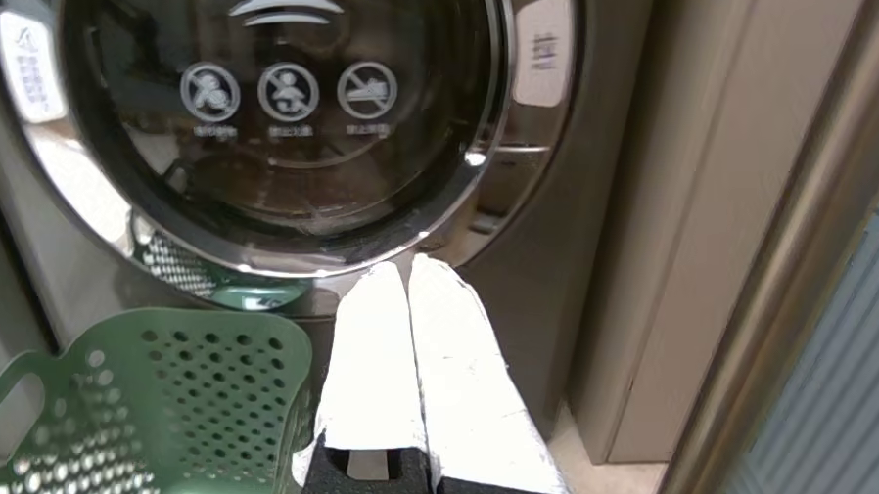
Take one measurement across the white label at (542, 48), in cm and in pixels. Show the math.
Physical size ~ 5.0 cm
Endpoints: (518, 48), (572, 50)
Size in pixels = sqrt((572 - 518)**2 + (50 - 48)**2) = 54 px
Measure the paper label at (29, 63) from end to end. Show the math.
Physical size ~ 9.5 cm
Endpoints: (19, 15), (42, 123)
Size in pixels = sqrt((42 - 19)**2 + (123 - 15)**2) = 110 px
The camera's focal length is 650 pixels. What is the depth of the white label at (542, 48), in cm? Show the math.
Distance = focal length * physical size / size in pixels = 650 * 5.0 / 54 = 60.2 cm
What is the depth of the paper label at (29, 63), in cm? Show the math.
Distance = focal length * physical size / size in pixels = 650 * 9.5 / 110 = 56.1 cm
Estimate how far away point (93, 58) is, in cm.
58.1
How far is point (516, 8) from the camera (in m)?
0.552
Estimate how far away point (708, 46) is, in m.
0.570
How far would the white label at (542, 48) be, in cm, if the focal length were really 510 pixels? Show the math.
Distance = focal length * physical size / size in pixels = 510 * 5.0 / 54 = 47.2 cm
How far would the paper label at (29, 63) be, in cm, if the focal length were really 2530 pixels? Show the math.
Distance = focal length * physical size / size in pixels = 2530 * 9.5 / 110 = 218.5 cm
